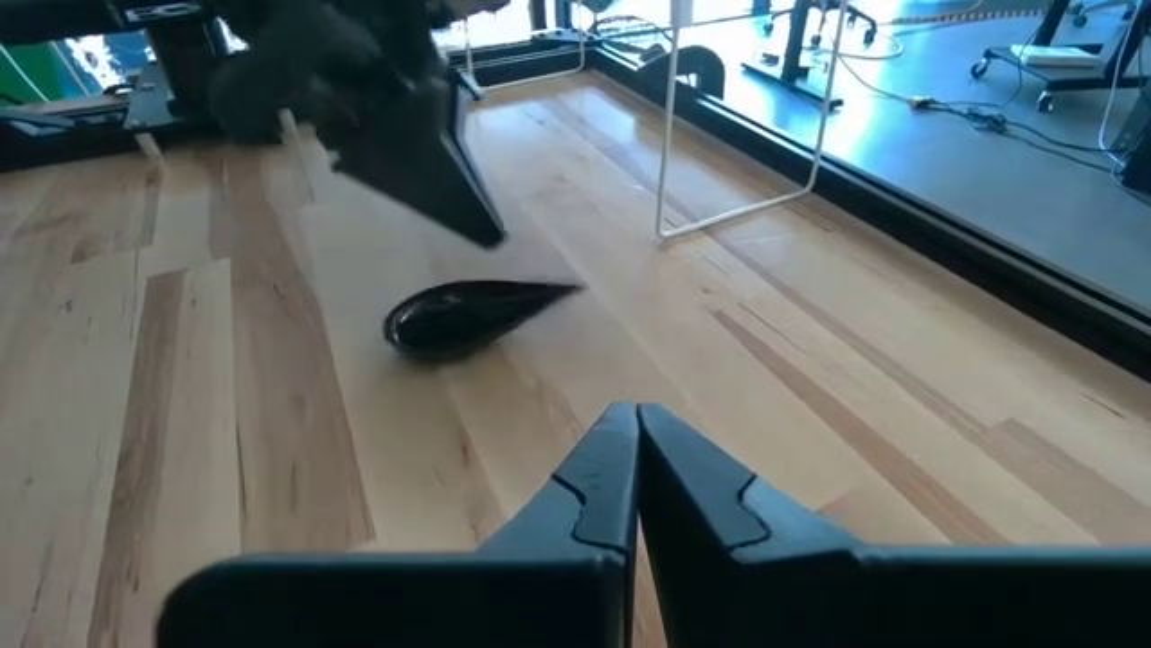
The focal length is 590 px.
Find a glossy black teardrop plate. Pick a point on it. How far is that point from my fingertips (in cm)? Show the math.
Where the fingertips would meet: at (644, 425), depth ≈ 10.9 cm
Glossy black teardrop plate: at (454, 317), depth ≈ 27.6 cm
Ahead = object depth − fingertip depth = 27.6 − 10.9 = 16.7 cm
Right of the fingertips ≈ -7.3 cm
Down from the fingertips ≈ -2.2 cm
Total distance = √(ahead² + right² + down²) = √(16.7² + (-7.3)² + (-2.2)²) = 18.4 cm
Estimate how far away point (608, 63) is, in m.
0.599
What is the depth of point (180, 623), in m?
0.035
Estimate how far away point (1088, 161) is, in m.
2.330
